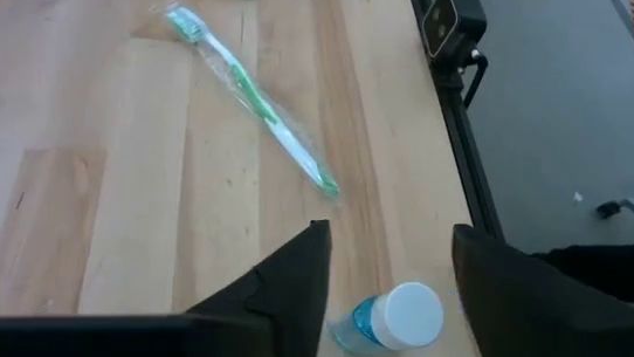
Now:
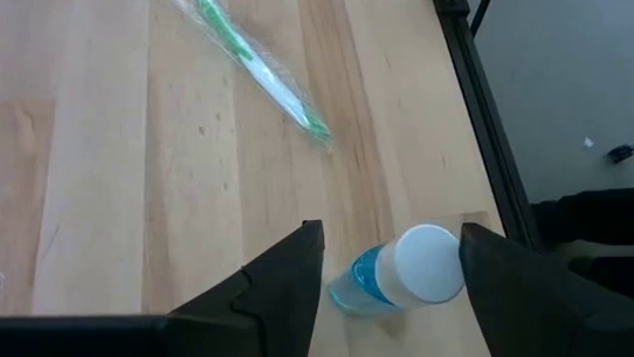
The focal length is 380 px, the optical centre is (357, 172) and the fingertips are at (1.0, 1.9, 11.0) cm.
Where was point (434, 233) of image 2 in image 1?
[418, 290]
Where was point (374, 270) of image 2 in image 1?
[370, 316]
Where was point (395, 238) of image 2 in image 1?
[388, 291]
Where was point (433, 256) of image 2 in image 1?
[417, 308]
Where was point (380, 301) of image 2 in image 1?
[374, 343]
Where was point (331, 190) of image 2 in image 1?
[338, 240]
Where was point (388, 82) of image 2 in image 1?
[391, 147]
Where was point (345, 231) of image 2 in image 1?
[348, 278]
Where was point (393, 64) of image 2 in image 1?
[396, 133]
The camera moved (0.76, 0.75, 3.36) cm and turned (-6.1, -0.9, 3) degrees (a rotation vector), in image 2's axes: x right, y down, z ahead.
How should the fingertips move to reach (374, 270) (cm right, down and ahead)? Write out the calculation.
Same point in image 1: (370, 316)
Lens distortion: small
Without the rotation = (370, 316) rotated by (6.1, 0.9, -3) degrees = (382, 270)
Shift in x = 382 - 374 = 8 px, too small to triangulate
Estimated depth ~ 12.1 cm
Right of the camera = (x - centre x) * depth / focal length = (374 - 357) * 12.1 / 380 = 0.5 cm
Down from the camera = (y - centre y) * depth / focal length = (270 - 172) * 12.1 / 380 = 3.1 cm
Offset = (right, down, depth) - fingertips = (0.5, 3.1, 12.1) - (1.0, 1.9, 11.0) = (-0.5, 1.2, 1.1) cm
Would the fingertips close on that exact spot? maybe
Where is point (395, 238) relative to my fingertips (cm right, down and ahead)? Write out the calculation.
Same point in image 1: (388, 291)
Lens distortion: small, but the parallax is too slight for a reliable depth
Estimated depth ~ 11.4 cm
Right of the camera = (x - centre x) * depth / focal length = (395 - 357) * 11.4 / 380 = 1.1 cm
Down from the camera = (y - centre y) * depth / focal length = (238 - 172) * 11.4 / 380 = 2.0 cm
Offset = (right, down, depth) - fingertips = (1.1, 2.0, 11.4) - (1.0, 1.9, 11.0) = (0.1, 0.1, 0.4) cm
Would the fingertips close on that exact spot? yes
